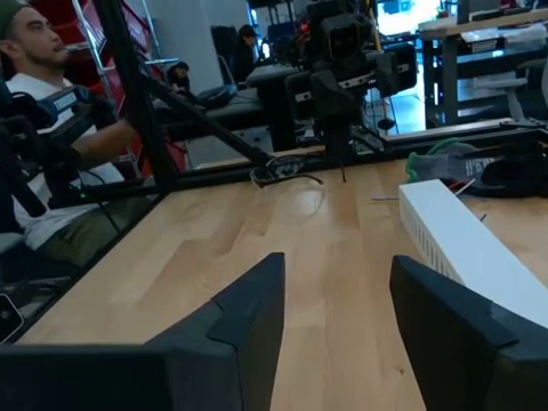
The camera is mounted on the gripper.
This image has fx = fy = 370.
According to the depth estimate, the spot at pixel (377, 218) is 530 mm from the camera.
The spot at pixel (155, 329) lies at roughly 375 mm from the camera.
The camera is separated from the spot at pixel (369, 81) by 523 mm.
